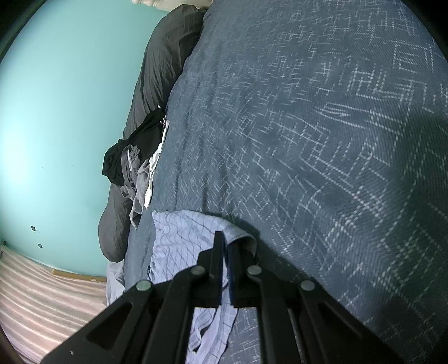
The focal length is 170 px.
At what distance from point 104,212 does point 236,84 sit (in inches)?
53.03

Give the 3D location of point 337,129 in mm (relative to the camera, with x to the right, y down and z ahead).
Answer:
(56, -31, 67)

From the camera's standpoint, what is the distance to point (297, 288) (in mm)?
64

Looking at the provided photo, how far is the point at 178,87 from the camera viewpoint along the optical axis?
56.1cm

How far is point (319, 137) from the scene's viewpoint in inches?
3.03

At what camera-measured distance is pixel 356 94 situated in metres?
0.055

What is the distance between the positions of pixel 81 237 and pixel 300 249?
75.63 inches

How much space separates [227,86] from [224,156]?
0.114 meters

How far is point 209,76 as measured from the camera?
26.4cm

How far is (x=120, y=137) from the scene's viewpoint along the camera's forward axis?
994 millimetres

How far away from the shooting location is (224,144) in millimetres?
171

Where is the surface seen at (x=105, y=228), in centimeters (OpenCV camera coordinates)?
(-86.2, 27.0, 102.7)

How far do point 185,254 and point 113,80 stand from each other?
1.199 m

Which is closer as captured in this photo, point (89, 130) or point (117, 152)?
point (117, 152)

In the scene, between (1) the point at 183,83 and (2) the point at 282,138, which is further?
(1) the point at 183,83

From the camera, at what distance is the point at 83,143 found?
898 millimetres

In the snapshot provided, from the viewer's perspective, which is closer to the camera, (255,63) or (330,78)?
(330,78)
